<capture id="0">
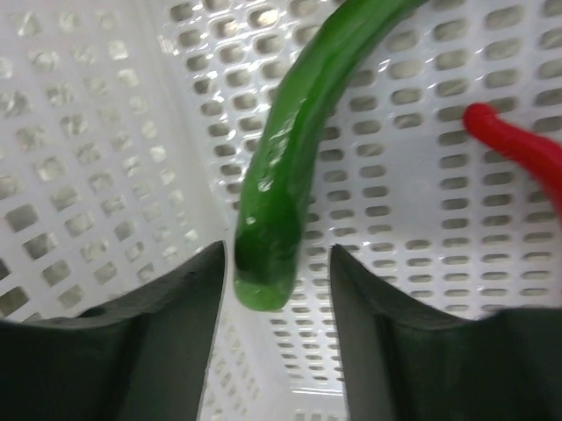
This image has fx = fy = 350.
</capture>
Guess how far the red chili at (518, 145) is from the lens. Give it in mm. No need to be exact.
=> 122 mm
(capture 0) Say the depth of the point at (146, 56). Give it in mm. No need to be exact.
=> 135 mm
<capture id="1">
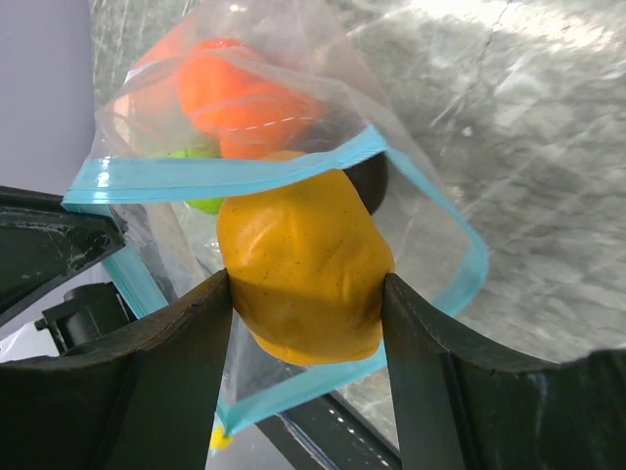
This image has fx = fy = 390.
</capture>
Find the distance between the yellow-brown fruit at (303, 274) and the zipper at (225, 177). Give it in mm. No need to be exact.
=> 41 mm
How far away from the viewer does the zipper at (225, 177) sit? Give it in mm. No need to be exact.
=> 105 mm
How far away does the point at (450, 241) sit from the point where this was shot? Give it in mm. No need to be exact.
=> 245 mm
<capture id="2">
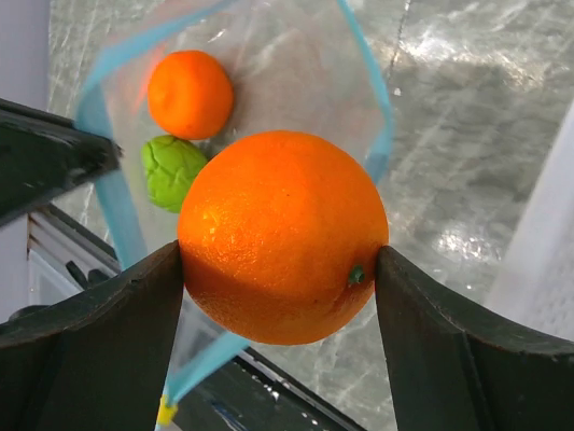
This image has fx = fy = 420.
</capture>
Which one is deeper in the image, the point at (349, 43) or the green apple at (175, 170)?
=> The green apple at (175, 170)
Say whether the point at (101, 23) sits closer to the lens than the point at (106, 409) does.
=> No
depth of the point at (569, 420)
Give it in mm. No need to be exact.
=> 47 mm
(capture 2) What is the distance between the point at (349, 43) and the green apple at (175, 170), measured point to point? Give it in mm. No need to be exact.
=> 175 mm
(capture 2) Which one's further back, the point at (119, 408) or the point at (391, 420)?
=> The point at (391, 420)
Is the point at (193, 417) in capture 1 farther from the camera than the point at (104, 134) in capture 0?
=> No
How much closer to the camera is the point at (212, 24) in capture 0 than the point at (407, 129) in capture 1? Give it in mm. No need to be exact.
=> 113 mm
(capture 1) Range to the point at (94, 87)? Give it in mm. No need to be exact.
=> 538 mm
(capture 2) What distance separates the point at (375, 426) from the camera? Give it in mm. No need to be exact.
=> 332 mm
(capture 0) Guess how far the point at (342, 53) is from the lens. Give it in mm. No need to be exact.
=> 112 mm
